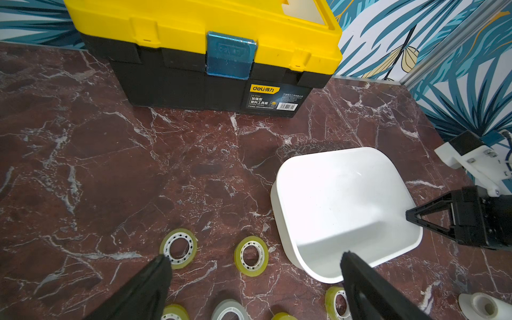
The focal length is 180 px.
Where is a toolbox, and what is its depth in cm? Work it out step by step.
Pixel: (239, 56)
Edge pixels: (107, 58), (341, 58)
Size in pixels = 341 - 107 = 234 px
Physical size ≈ 33.0 cm
Distance from the camera = focal length * physical size / size in pixels = 180 * 33.0 / 234 = 25.4 cm
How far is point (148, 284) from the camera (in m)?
0.076
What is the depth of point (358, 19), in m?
0.452
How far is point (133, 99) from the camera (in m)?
0.309
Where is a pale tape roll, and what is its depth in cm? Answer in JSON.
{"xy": [228, 306], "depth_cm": 22.2}
